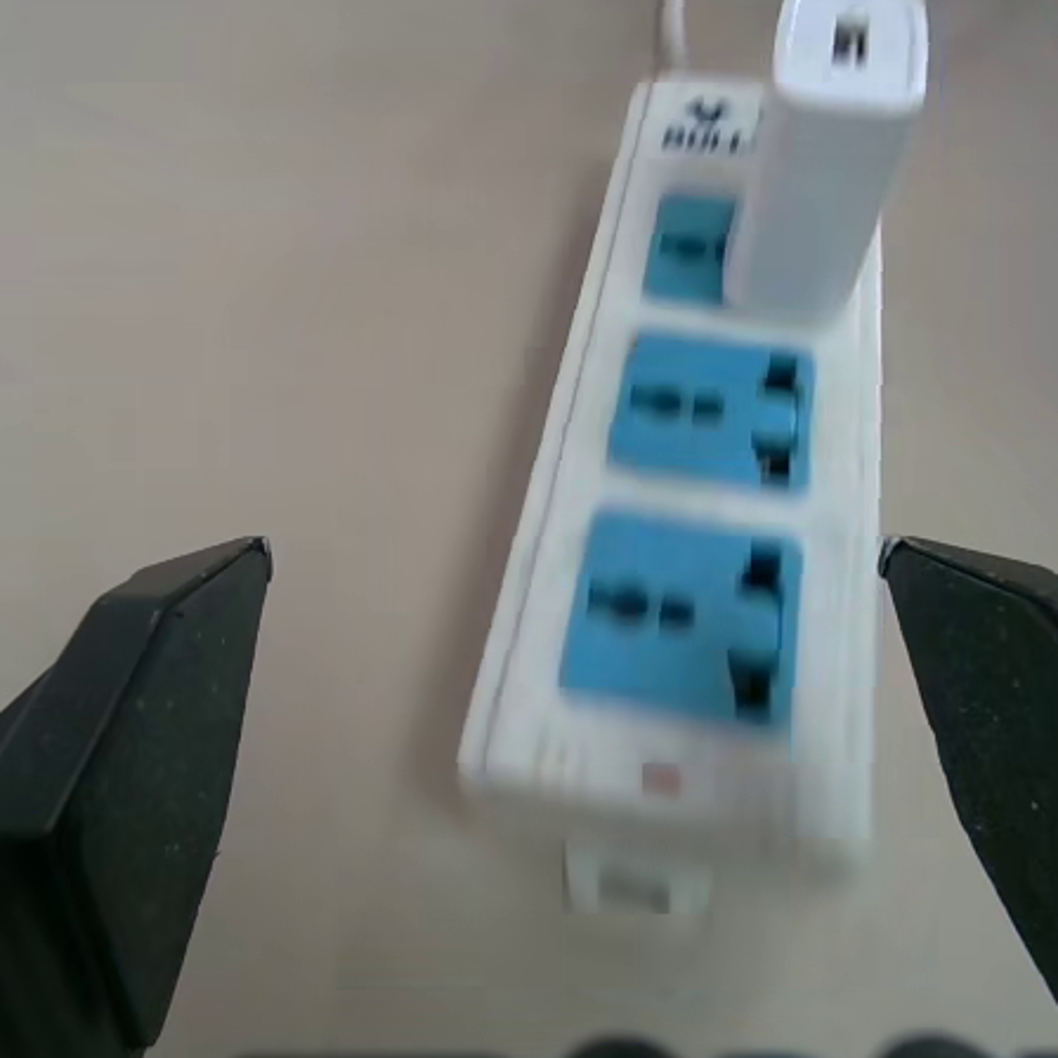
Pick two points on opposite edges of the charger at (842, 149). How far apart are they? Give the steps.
Actual size ≈ 2.0 cm
Endpoints: (759, 131), (898, 161)
Size in pixels = √((898 − 759)² + (161 − 131)²) = 142 px
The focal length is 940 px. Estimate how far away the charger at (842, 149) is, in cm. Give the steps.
Depth = focal length × actual size / size in pixels = 940 × 2.0 / 142 = 13.2 cm
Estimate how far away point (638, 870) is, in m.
0.146
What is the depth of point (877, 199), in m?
0.135
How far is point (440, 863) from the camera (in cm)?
15.7
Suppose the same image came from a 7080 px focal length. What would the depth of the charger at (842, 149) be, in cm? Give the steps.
Depth = focal length × actual size / size in pixels = 7080 × 2.0 / 142 = 99.7 cm
